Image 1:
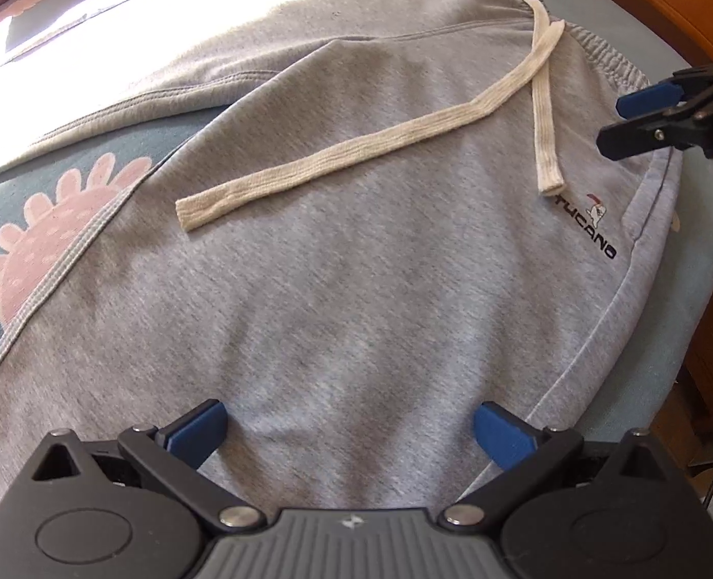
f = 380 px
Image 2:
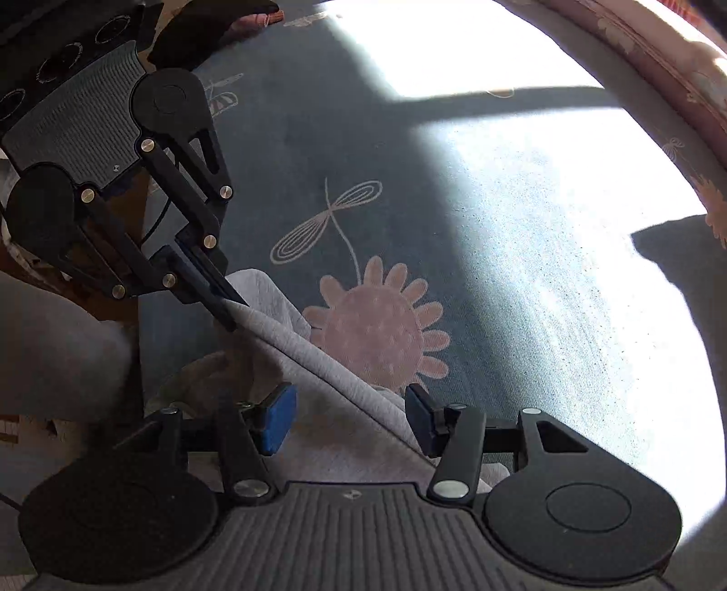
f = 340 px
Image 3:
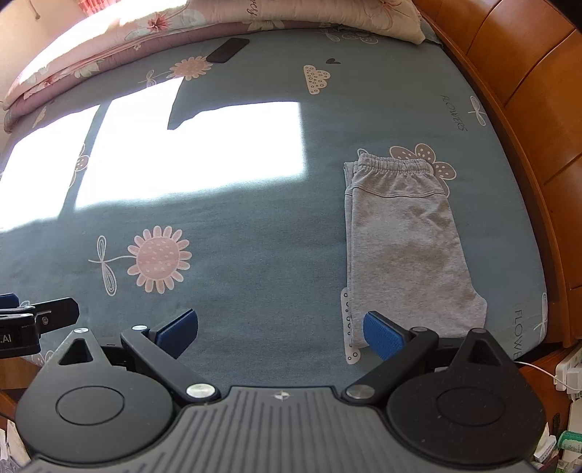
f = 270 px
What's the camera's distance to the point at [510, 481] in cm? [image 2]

Roughly 5.6 centimetres.

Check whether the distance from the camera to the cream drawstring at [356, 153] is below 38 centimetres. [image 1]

Yep.

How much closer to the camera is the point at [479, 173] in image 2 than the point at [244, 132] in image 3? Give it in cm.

22.7 centimetres.

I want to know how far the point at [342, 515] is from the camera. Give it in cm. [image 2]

Roughly 5.0 centimetres.

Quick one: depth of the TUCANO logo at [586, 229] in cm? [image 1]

Roughly 18.8 centimetres.

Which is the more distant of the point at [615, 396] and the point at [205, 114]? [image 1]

The point at [205, 114].

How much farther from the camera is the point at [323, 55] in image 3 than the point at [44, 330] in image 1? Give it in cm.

51.9 centimetres.

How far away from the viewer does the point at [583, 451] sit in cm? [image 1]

Roughly 8.0 centimetres.

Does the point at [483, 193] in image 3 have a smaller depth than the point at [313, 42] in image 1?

Nope.

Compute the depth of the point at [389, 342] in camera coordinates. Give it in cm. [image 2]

Roughly 29.6 centimetres.

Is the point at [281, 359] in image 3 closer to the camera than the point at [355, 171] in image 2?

Nope.

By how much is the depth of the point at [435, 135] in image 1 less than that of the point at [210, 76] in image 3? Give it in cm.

45.6 centimetres.

